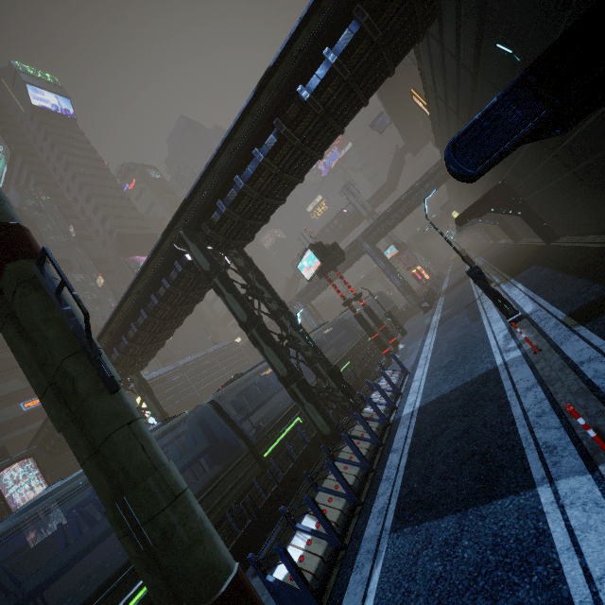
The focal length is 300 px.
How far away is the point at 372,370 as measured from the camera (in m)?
21.2

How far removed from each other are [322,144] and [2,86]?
97.5 metres

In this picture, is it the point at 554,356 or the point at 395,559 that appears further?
the point at 554,356

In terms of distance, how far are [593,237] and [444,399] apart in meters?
11.5

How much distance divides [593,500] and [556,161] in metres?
12.4

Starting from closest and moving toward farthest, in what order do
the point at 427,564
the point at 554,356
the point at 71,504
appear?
the point at 427,564, the point at 554,356, the point at 71,504

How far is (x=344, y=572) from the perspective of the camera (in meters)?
5.73

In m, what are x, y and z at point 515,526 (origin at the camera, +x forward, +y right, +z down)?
(4.24, 2.99, 3.13)

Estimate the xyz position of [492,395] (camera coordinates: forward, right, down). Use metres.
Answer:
(7.69, 4.84, 2.37)

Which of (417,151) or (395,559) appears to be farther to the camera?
(417,151)

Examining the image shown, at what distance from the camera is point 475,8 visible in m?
8.55

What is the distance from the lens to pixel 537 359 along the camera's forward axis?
303 inches

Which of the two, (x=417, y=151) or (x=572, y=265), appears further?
(x=417, y=151)

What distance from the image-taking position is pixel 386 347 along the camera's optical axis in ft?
65.7

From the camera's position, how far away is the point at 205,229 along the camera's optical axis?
13.6m

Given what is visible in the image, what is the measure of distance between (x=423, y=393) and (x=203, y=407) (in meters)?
8.97

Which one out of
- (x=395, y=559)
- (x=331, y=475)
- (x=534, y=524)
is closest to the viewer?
(x=534, y=524)

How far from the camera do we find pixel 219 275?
1389 cm

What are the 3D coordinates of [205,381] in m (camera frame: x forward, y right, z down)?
(42.34, -13.56, 11.05)

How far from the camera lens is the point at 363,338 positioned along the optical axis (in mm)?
27219

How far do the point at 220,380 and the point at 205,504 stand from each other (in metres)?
35.5

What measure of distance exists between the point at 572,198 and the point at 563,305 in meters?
7.18

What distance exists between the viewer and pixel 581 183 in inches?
438
